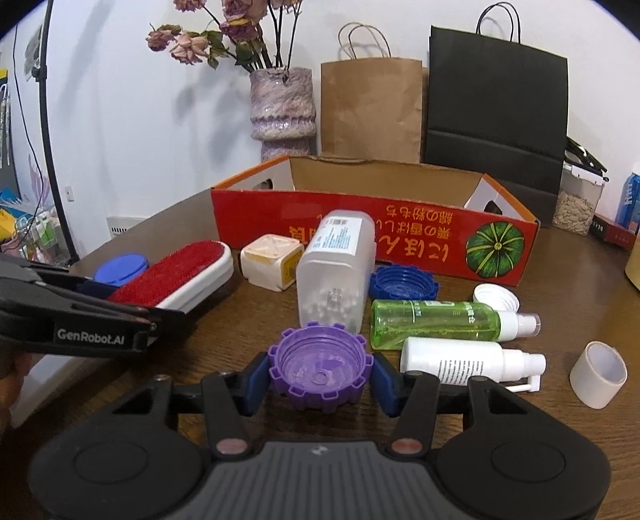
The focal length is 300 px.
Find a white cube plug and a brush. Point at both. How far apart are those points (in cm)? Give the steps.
White cube plug: pixel (272, 259), depth ≈ 23.5 cm
Brush: pixel (180, 271), depth ≈ 20.1 cm
Difference across the image ≈ 6.5 cm
Depth difference = 23.5 - 20.1 = 3.4 cm
Straight-line distance = √(difference across the image² + depth difference²) = √(6.5² + 3.4²) = 7.3 cm
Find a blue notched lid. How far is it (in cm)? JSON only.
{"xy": [402, 281], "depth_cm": 22.9}
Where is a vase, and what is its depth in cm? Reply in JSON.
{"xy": [282, 103], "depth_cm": 46.6}
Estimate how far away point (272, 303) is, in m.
0.237
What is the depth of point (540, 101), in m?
0.312
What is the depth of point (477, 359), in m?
0.147
